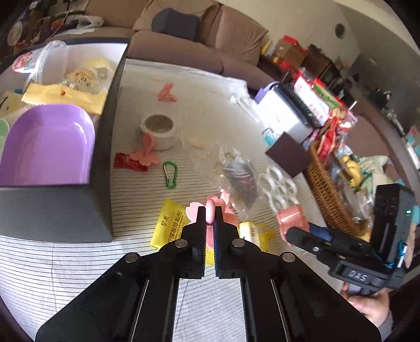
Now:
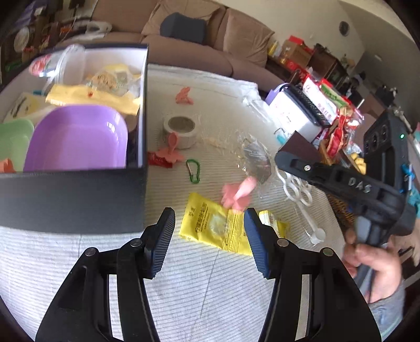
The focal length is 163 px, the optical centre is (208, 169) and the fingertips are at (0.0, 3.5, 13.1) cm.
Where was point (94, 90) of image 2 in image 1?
[67, 89]
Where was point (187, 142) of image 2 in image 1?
[164, 143]
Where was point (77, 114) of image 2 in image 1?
[48, 115]
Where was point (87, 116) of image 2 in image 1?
[58, 117]
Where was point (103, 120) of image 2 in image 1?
[72, 120]
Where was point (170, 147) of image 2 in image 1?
[145, 149]
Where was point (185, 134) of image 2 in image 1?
[161, 135]
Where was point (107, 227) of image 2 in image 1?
[74, 238]
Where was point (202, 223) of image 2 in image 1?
[176, 233]
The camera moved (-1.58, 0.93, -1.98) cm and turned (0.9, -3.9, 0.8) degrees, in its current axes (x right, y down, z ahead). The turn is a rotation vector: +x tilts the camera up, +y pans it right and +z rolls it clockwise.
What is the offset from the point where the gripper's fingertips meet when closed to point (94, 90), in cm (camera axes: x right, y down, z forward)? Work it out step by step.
Match in image 1: (67, 89)
Lens distortion: too large to triangulate
Depth ≈ 14.8 cm
Right of the camera ≈ -14.3 cm
Down from the camera ≈ -9.9 cm
From the fingertips = (right, down, depth) − fingertips = (-14.3, -9.9, 14.8) − (0.0, 3.5, 13.1) = (-14.3, -13.4, 1.7) cm
Between the fingers? no
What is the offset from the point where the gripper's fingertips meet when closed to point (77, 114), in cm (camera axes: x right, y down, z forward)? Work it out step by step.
Match in image 1: (48, 115)
Lens distortion: too large to triangulate
Depth ≈ 14.1 cm
Right of the camera ≈ -16.0 cm
Down from the camera ≈ -6.7 cm
From the fingertips = (right, down, depth) − fingertips = (-16.0, -6.7, 14.1) − (0.0, 3.5, 13.1) = (-16.0, -10.2, 1.0) cm
Between the fingers? no
